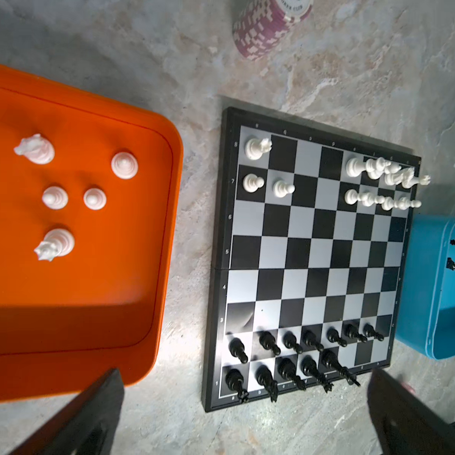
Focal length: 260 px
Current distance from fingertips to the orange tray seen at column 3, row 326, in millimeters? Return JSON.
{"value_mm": 209}
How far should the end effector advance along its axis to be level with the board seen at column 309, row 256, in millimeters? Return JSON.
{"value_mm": 185}
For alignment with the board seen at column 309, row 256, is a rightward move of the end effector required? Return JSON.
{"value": true}
